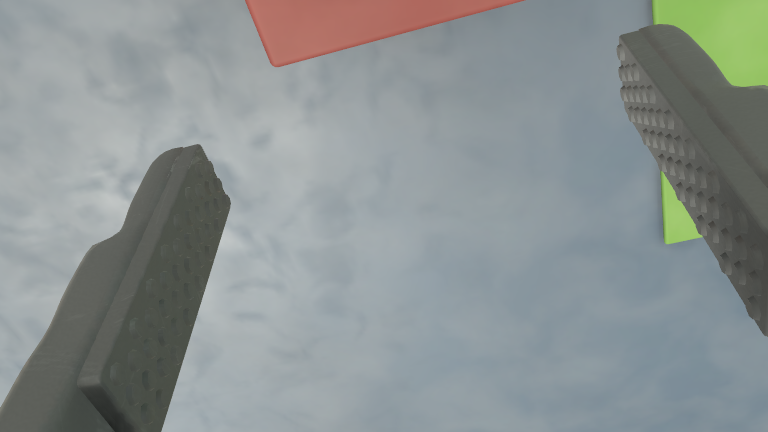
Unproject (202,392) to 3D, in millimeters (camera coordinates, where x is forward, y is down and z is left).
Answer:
(409, 105, 108)

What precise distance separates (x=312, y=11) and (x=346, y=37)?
0.035 ft

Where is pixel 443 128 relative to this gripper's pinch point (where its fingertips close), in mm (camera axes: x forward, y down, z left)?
(170, -21, -21)

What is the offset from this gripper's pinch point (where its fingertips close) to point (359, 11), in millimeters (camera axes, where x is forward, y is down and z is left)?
(36, -33, 11)

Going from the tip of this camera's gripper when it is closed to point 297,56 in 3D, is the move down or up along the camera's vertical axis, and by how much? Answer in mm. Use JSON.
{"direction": "up", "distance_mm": 24}

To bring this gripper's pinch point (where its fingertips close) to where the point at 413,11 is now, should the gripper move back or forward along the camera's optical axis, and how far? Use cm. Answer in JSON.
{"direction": "forward", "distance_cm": 3.6}

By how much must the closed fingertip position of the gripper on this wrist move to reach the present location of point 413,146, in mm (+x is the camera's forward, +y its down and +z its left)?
(175, -14, -8)

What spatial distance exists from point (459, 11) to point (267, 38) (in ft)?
0.16

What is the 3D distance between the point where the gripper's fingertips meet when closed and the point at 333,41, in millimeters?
52

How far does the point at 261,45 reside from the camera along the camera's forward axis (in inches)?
11.03

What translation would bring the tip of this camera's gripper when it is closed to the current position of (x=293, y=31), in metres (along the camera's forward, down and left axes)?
(0.039, -0.029, 0.028)

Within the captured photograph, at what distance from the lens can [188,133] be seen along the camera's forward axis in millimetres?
304

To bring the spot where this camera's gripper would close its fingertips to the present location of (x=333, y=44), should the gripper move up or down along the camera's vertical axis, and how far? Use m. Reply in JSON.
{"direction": "up", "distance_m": 0.026}

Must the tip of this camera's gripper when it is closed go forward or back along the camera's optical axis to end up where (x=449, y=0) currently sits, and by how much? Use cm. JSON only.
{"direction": "forward", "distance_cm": 3.5}

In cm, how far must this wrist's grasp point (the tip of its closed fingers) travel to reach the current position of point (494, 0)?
5.4

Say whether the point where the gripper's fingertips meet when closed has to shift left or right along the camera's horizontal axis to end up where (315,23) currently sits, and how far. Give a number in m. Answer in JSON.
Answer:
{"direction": "left", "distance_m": 0.022}

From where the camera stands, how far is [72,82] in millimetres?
290

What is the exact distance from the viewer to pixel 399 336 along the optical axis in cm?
38.1

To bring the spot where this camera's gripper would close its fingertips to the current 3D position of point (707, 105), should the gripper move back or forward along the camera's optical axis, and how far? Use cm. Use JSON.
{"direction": "back", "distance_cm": 3.8}
